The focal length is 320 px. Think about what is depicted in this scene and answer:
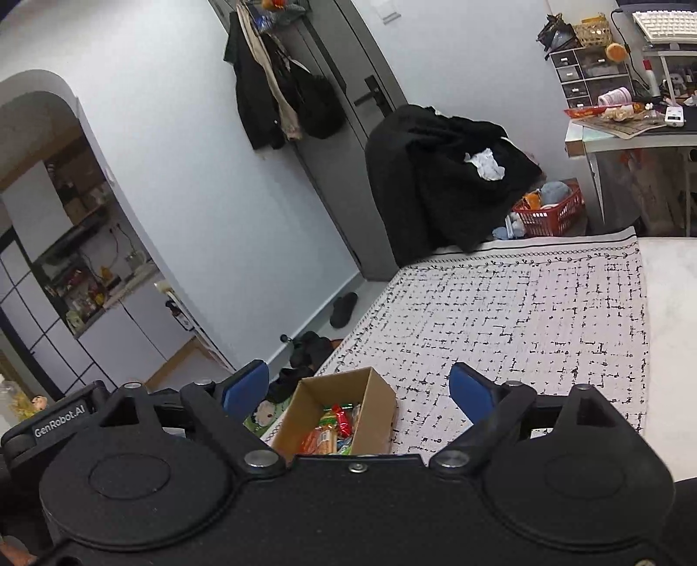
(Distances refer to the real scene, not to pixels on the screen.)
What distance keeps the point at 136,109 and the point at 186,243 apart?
0.694 meters

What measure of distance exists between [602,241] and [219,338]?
1.501m

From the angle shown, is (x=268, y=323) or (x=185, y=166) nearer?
(x=185, y=166)

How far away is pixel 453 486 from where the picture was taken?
4.9 cm

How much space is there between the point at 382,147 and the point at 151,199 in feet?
3.376

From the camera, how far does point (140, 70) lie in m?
1.013

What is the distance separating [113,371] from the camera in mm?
1917

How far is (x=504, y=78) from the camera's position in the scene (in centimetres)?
80.1

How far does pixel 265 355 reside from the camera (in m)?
1.555

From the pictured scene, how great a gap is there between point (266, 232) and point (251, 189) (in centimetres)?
22.7

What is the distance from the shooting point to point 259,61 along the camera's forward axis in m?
1.176

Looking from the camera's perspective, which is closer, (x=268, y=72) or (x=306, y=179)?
(x=268, y=72)

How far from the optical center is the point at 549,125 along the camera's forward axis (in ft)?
2.639

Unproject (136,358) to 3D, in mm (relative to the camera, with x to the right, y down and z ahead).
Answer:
(-1722, 548, 2053)

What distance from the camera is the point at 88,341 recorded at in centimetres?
179.1

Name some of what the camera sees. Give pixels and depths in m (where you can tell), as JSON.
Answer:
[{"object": "red basket", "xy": [551, 216], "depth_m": 0.625}, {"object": "cluttered desk", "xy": [627, 131]}]

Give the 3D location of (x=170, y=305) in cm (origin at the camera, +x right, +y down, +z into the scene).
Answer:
(-100.8, 9.9, 153.6)

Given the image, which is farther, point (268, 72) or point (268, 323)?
point (268, 323)
